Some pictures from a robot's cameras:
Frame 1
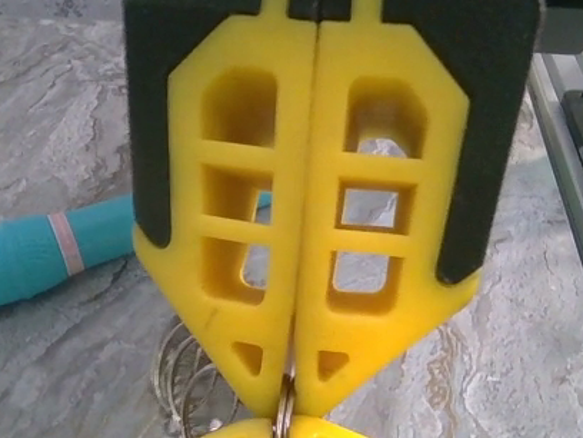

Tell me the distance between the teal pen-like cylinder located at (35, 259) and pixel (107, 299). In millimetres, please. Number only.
46
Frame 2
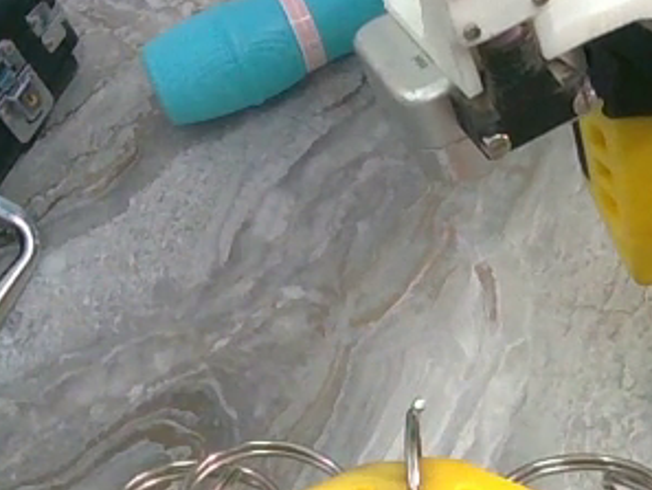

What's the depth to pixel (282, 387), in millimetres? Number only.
302
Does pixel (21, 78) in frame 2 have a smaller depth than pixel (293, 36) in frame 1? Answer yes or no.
no
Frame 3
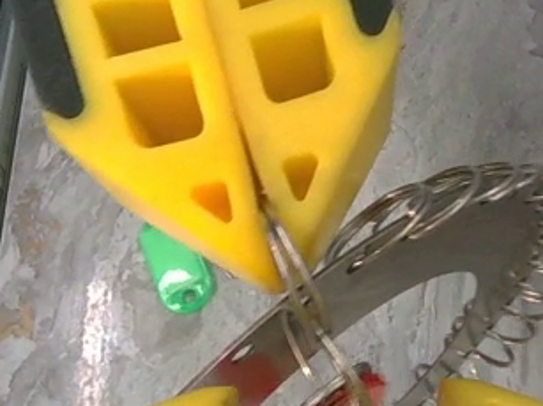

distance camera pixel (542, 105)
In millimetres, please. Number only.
310
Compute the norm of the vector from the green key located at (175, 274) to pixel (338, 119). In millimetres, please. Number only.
202
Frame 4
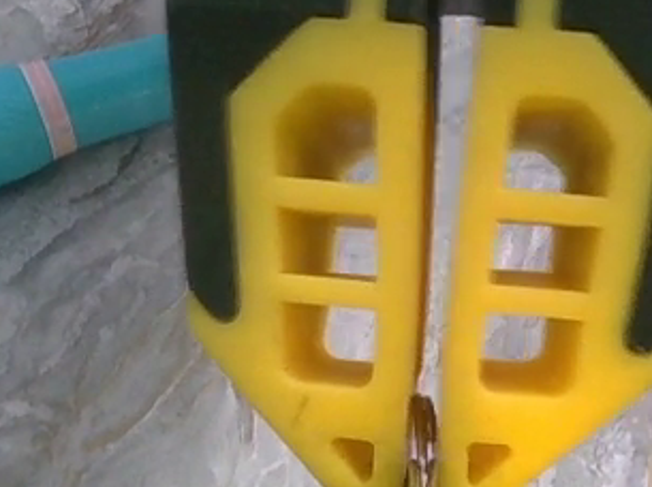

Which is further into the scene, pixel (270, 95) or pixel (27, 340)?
pixel (27, 340)
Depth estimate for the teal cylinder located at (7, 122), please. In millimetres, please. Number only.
308
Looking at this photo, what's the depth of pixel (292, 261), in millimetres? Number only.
95
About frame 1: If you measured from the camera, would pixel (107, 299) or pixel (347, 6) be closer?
pixel (347, 6)
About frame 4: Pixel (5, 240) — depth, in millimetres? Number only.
319
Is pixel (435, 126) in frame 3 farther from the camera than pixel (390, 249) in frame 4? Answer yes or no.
yes
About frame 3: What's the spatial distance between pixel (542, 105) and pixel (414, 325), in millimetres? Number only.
123
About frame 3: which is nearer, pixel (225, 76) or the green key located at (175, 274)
pixel (225, 76)
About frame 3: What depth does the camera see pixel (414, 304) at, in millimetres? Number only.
274
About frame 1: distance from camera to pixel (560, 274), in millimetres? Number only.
328
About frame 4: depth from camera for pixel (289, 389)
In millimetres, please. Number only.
97
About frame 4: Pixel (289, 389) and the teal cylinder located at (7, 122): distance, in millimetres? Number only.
245
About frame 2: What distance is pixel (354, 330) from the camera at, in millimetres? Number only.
306
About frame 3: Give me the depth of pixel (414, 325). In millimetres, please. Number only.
270
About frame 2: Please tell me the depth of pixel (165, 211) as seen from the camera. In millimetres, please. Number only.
359
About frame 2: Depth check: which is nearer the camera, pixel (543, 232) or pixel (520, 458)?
pixel (520, 458)
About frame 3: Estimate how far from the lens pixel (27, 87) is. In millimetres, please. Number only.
355
